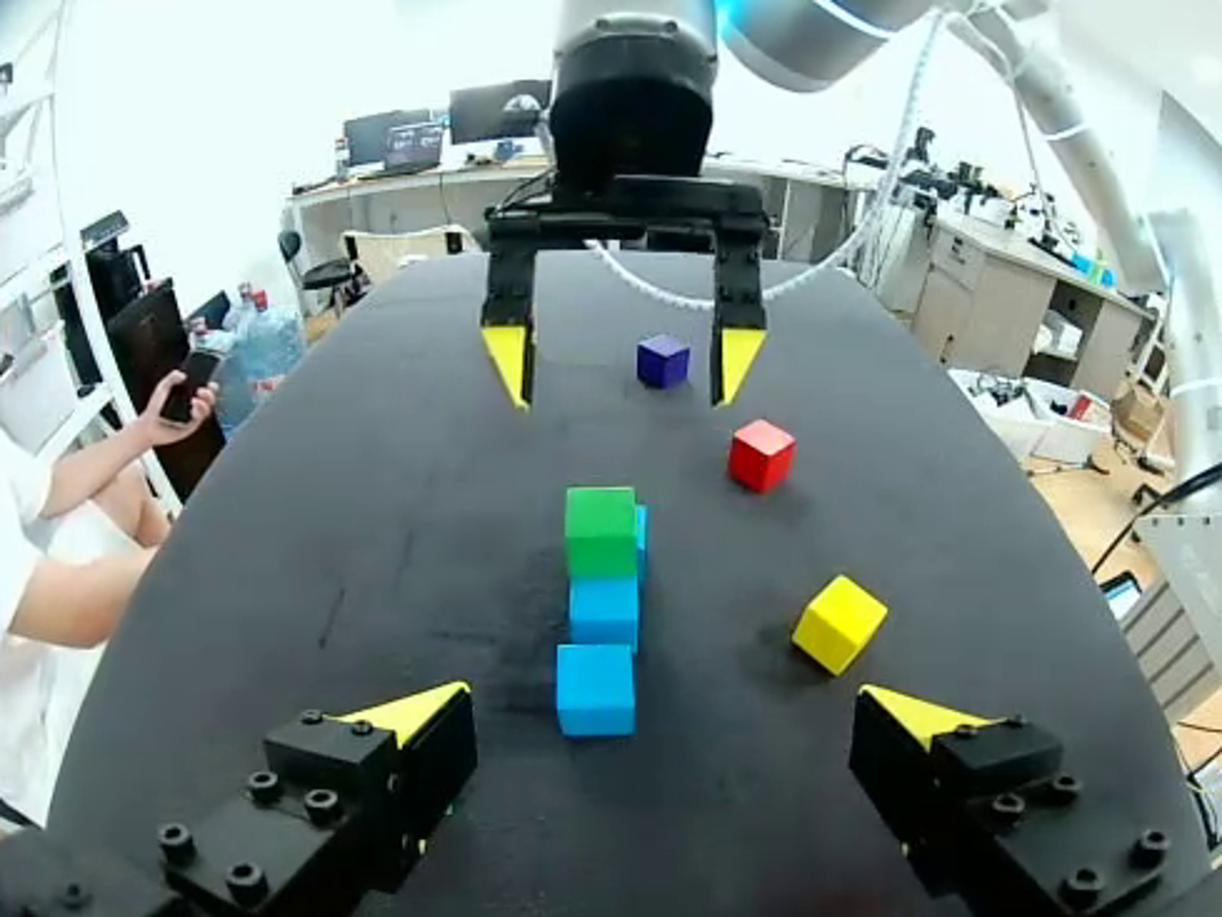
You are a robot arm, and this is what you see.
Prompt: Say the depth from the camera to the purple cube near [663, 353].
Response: The purple cube near [663, 353] sits 15.9 in from the camera.

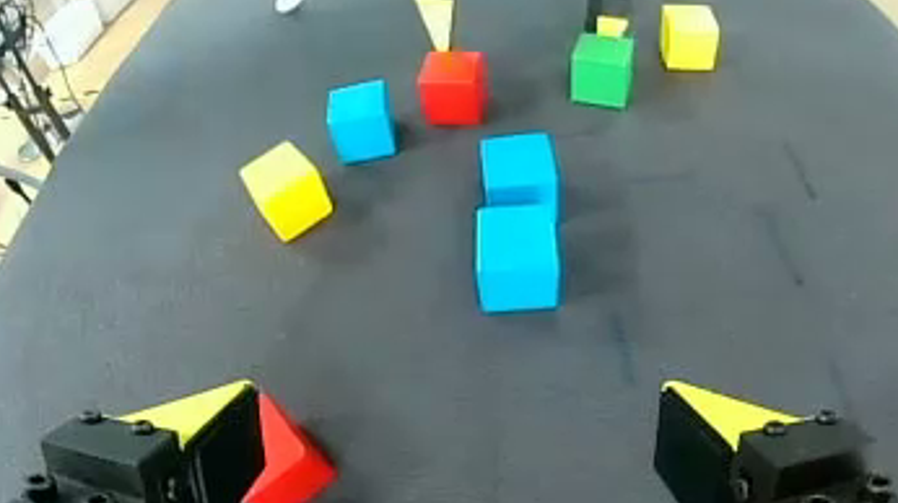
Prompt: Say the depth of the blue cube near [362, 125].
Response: The blue cube near [362, 125] sits 10.7 in from the camera.

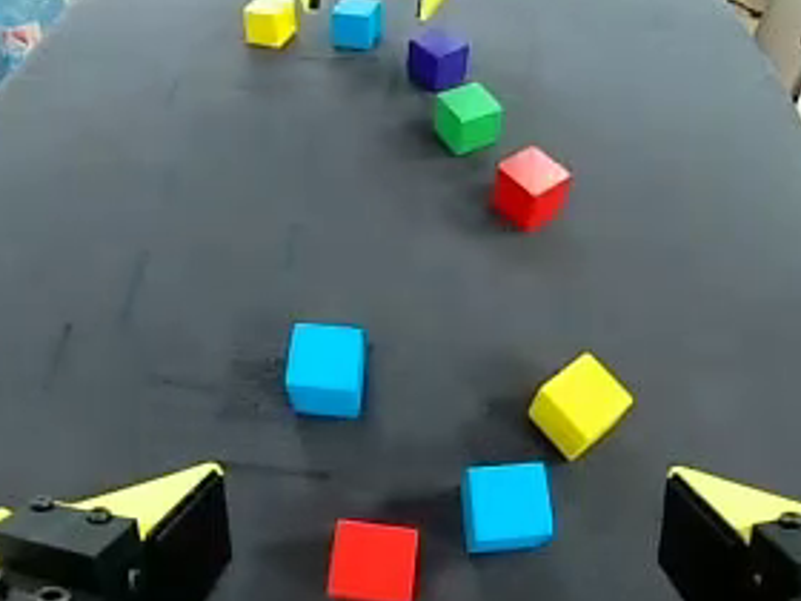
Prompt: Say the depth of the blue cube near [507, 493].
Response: The blue cube near [507, 493] sits 8.6 in from the camera.

